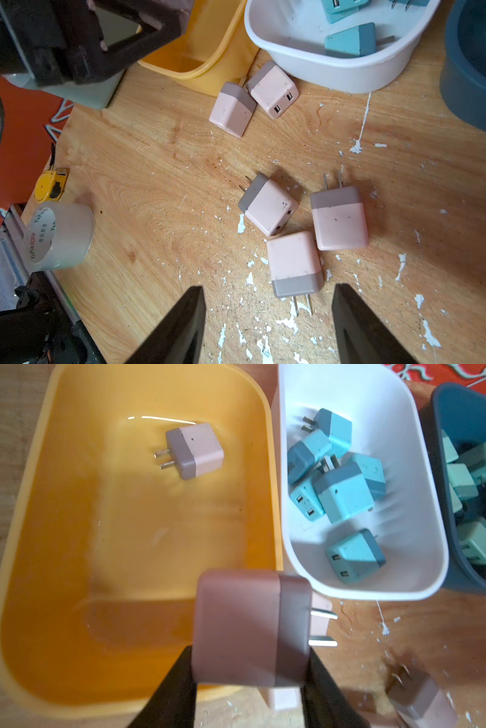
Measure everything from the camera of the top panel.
Query: Is the tape roll near (x=61, y=236) right of the gripper or left of it?
Result: Left
Query: Along the tool's pointing axis, how far past the tip is the tape roll near (x=61, y=236) (centimetres)? A rough figure will do.
Result: 18 centimeters
